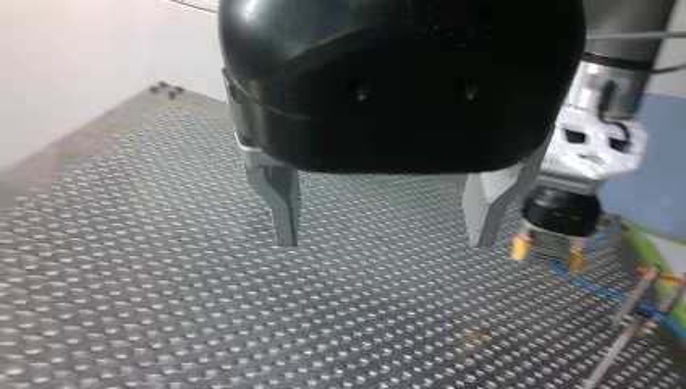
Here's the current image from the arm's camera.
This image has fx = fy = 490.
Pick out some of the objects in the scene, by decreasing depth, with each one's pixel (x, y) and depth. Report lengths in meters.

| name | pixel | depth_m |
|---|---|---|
| green object | [639, 237] | 0.792 |
| metal rod | [628, 334] | 0.402 |
| metal rod | [646, 281] | 0.376 |

